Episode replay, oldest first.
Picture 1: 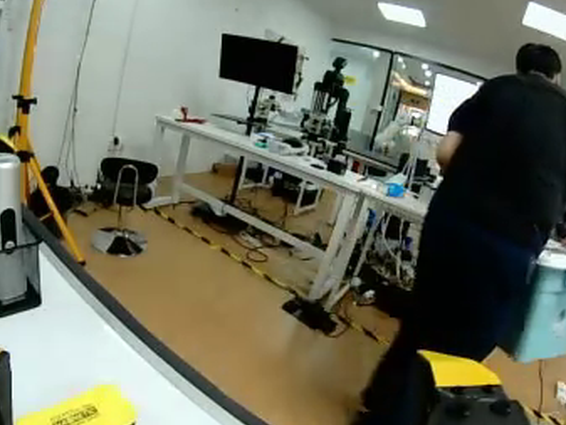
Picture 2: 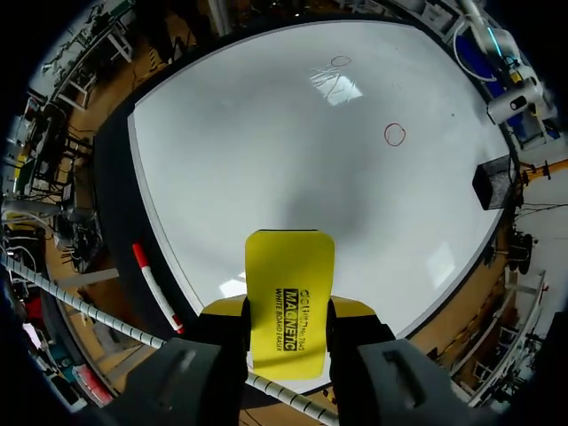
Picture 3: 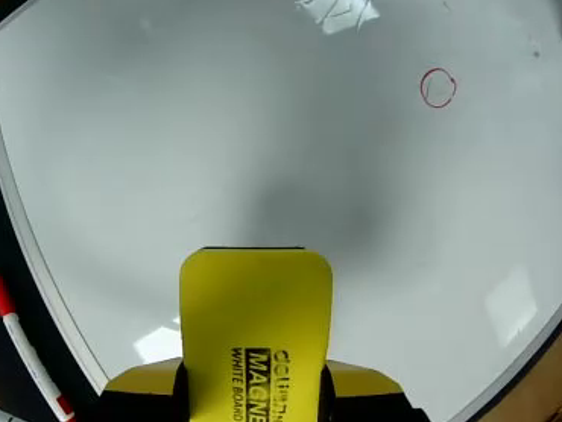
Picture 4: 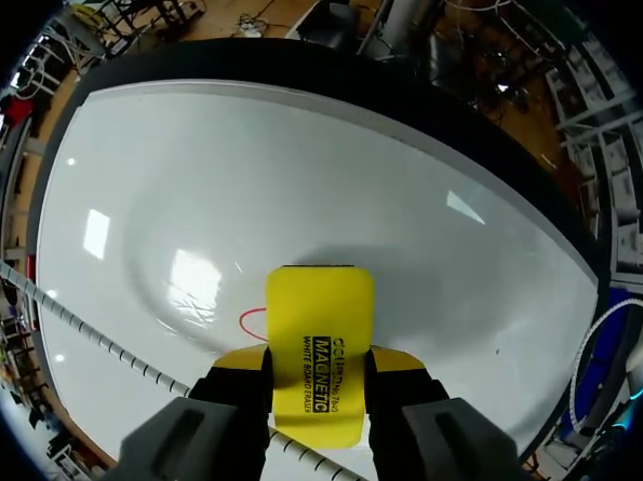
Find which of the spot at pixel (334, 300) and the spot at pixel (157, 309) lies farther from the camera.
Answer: the spot at pixel (157, 309)
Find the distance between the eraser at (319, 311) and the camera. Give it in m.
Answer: roughly 0.09 metres
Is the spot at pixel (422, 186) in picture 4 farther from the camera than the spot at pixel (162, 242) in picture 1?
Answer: no
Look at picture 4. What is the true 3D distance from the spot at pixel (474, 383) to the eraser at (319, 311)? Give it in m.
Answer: roughly 0.17 metres
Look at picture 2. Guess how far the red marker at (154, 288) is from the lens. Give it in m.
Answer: roughly 0.20 metres
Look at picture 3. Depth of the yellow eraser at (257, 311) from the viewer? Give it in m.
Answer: roughly 0.09 metres
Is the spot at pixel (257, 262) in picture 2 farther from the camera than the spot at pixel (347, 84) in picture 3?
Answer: no
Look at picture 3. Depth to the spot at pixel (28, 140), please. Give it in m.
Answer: roughly 0.20 metres
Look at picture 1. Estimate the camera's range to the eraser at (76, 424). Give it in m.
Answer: roughly 0.22 metres
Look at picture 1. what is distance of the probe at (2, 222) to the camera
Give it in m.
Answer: roughly 0.31 metres
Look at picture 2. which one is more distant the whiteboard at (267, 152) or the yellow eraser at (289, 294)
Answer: the whiteboard
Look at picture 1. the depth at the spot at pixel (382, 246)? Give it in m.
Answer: roughly 2.76 metres
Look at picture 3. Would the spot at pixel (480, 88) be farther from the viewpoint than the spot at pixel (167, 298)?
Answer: yes
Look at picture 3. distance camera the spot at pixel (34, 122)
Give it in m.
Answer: roughly 0.20 metres
